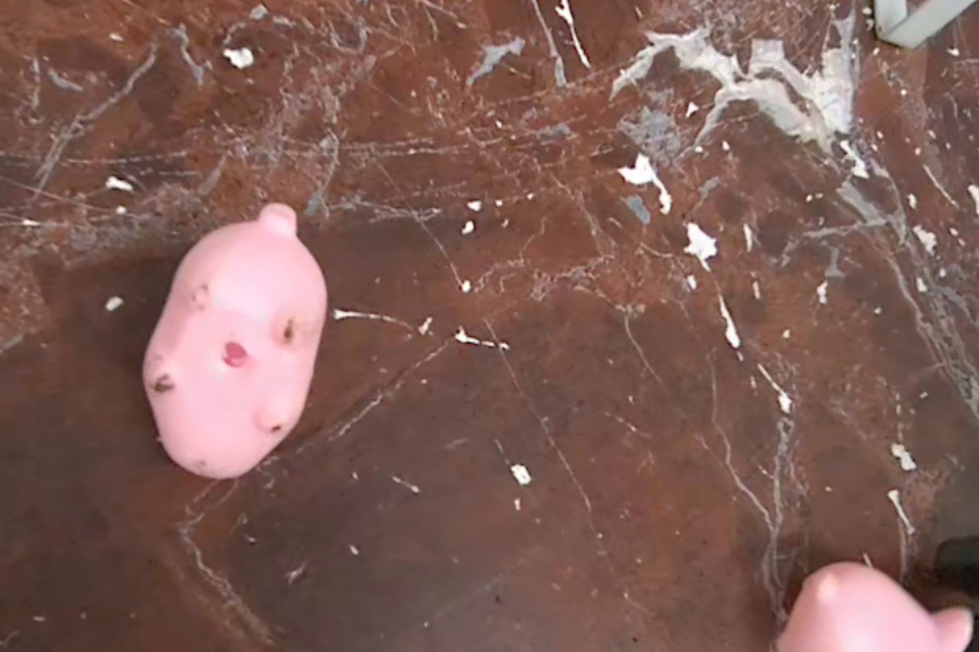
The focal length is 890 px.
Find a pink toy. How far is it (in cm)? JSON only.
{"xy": [244, 318], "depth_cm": 16.2}
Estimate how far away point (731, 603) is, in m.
0.225
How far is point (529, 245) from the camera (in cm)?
22.6
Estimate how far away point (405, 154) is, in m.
0.220
